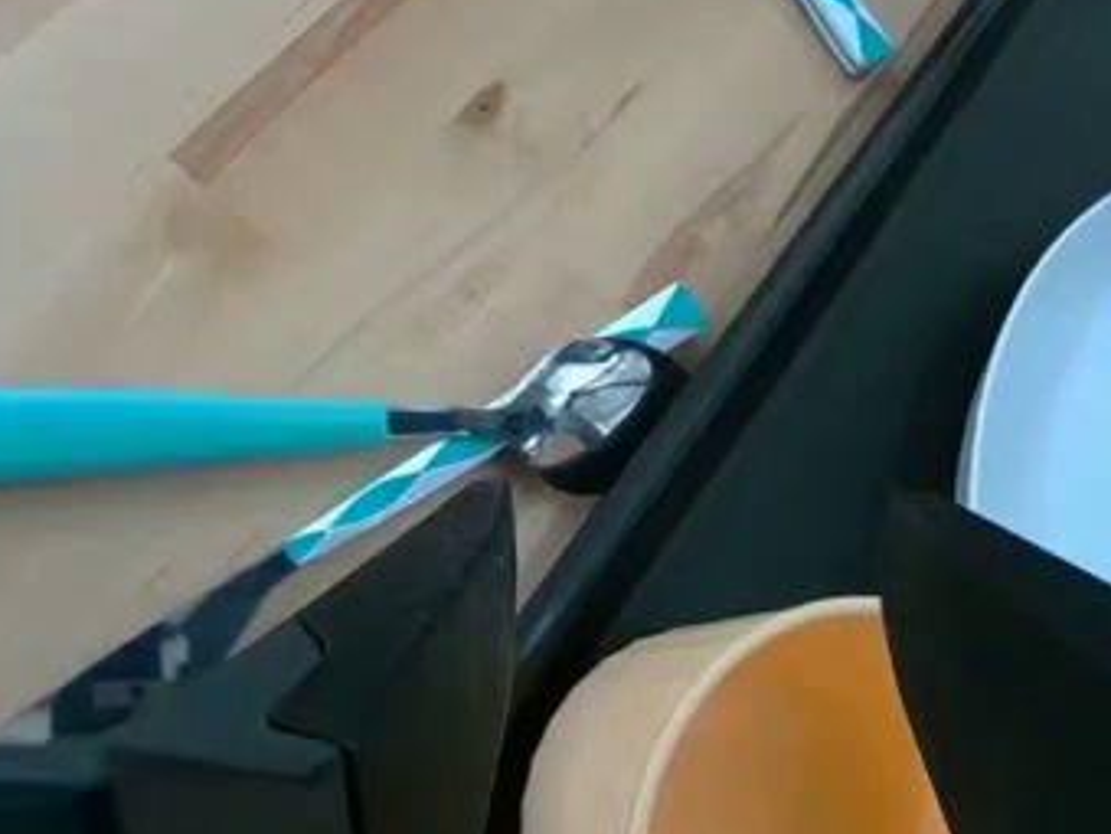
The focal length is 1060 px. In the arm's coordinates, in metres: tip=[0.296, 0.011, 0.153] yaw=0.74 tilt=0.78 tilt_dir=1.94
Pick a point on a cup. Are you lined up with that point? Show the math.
Cup: at (759, 760)
Where the gripper would land if lowered vertically: (424, 648)
Offset right in the image ≈ 0.075 m
Offset up in the image ≈ -0.024 m
Image right, in the arm's axes = (cos(yaw), sin(yaw)) = (cos(0.74), sin(0.74)) = (0.738, 0.674)
Image up, in the arm's axes = (-sin(yaw), cos(yaw)) = (-0.674, 0.738)
Move = offset right × image right + offset up × image up = 0.075 × (0.738, 0.674) + (-0.024) × (-0.674, 0.738) = (0.072, 0.033) m
Target = tip + move = (0.296, 0.011) + (0.072, 0.033) = (0.368, 0.044) m
Length of the move = √(0.072² + 0.033²) = 0.079 m
Lined up (within 0.02 m)? 0.079 ≥ 0.02, so no
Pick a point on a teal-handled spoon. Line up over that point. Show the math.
Teal-handled spoon: at (109, 436)
Where the gripper would land if lowered vertically: (424, 648)
Offset right in the image ≈ -0.073 m
Offset up in the image ≈ 0.041 m
Image right, in the arm's axes = (cos(yaw), sin(yaw)) = (cos(0.74), sin(0.74)) = (0.738, 0.674)
Image up, in the arm's axes = (-sin(yaw), cos(yaw)) = (-0.674, 0.738)
Move = offset right × image right + offset up × image up = -0.073 × (0.738, 0.674) + 0.041 × (-0.674, 0.738) = (-0.082, -0.019) m
Target = tip + move = (0.296, 0.011) + (-0.082, -0.019) = (0.214, -0.008) m
Length of the move = √((-0.082)² + (-0.019)²) = 0.084 m
Lined up before the move (within 0.02 m)? 0.084 ≥ 0.02, so no
